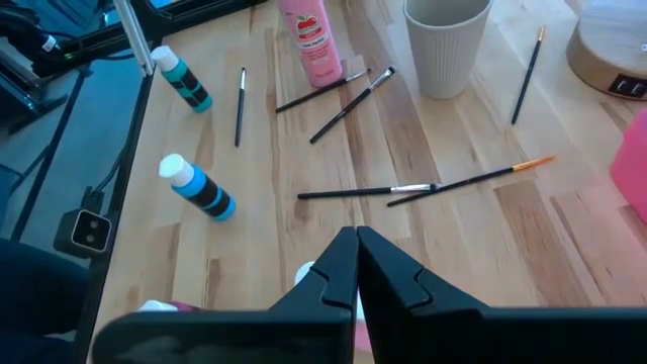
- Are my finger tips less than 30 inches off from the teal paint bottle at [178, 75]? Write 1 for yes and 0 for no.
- 1
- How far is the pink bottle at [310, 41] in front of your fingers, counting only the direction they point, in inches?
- I'd say 12.9 inches.
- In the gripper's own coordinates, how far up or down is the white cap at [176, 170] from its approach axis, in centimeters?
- The gripper's vertical error to the white cap at [176, 170], expressed in its own frame, is 4.3 centimeters down.
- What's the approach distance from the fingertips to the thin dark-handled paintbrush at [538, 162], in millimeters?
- The thin dark-handled paintbrush at [538, 162]: 218 millimeters.
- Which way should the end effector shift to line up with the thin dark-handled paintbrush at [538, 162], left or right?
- Pretty sure it's right.
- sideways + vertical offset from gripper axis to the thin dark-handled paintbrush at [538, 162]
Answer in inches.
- To center the thin dark-handled paintbrush at [538, 162] on the tool axis, the gripper moves 7.8 inches to the right and 1.6 inches down.
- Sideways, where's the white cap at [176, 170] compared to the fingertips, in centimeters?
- 15.7 centimeters to the left to line up with the white cap at [176, 170].
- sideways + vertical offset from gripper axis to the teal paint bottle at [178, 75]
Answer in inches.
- To line the gripper up with the teal paint bottle at [178, 75] in its own frame, it should move 8.5 inches to the left and 1.4 inches up.
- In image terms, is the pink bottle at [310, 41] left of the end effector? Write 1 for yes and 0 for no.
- 1
